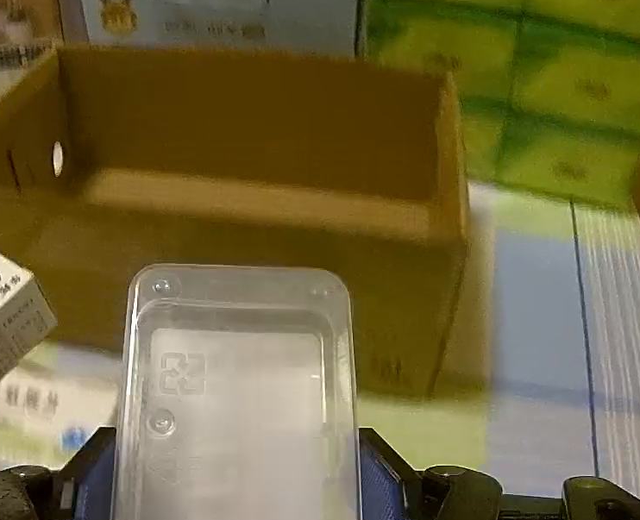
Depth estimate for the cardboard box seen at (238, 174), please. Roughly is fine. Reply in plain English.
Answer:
Estimated at 57 cm.
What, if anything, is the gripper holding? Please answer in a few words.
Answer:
A clear plastic container.
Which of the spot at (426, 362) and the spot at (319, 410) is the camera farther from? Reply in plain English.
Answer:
The spot at (426, 362) is more distant.
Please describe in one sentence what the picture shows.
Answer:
A gripper holds a clear plastic container in front of an open, empty-looking brown cardboard box on a multicoloured cloth, with green and yellow boxes behind and white cartons to the left.
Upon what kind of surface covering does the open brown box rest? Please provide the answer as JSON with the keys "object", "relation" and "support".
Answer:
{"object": "open brown box", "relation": "on", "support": "multicoloured cloth with stripes and blocks of colour"}
